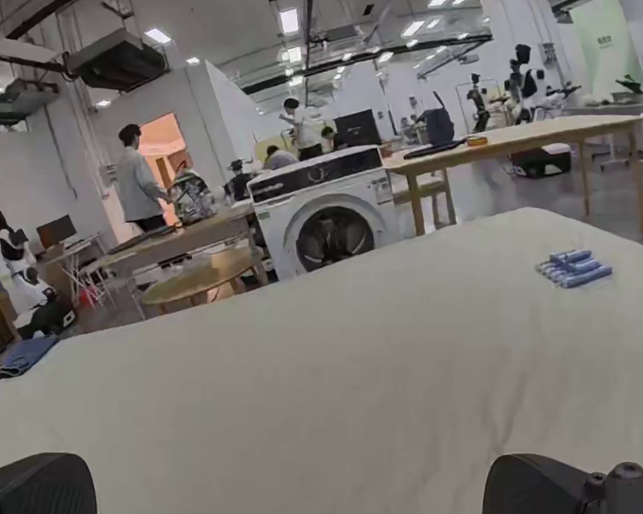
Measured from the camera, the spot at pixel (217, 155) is 622.1 cm away.
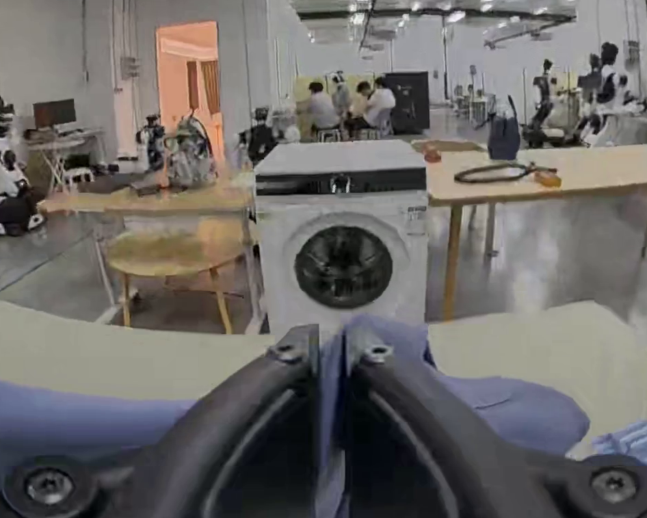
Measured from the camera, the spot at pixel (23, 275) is 235.5 cm away.
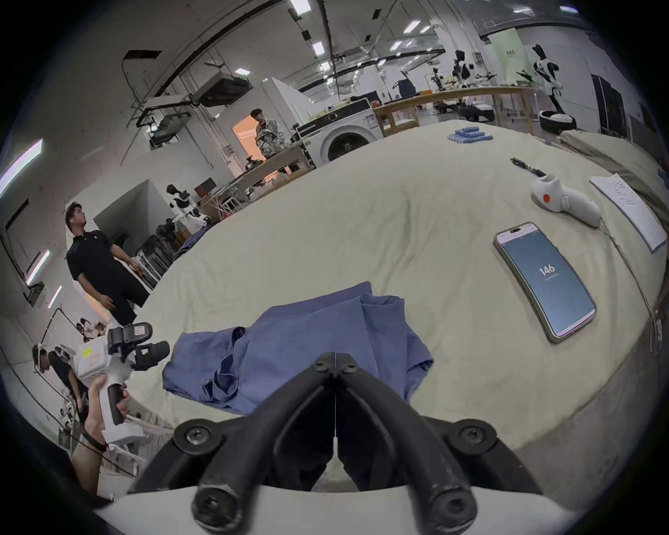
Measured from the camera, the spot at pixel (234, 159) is 541.5 cm away.
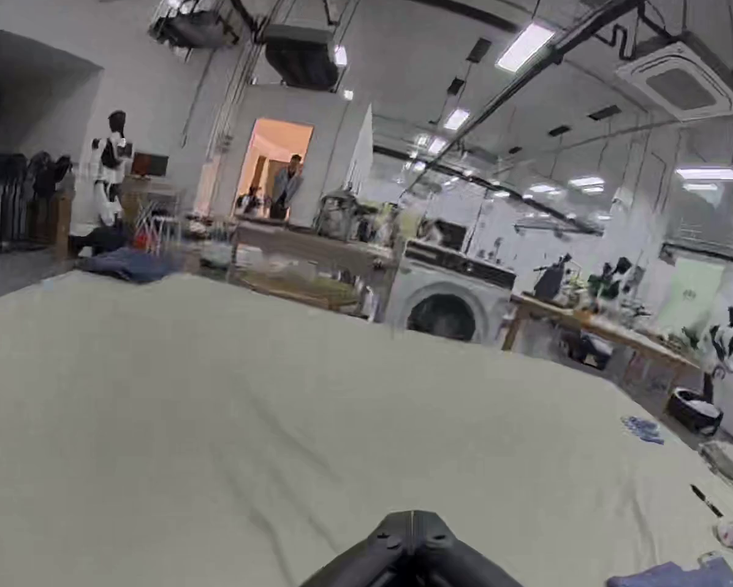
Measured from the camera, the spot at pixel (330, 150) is 631.2 cm away.
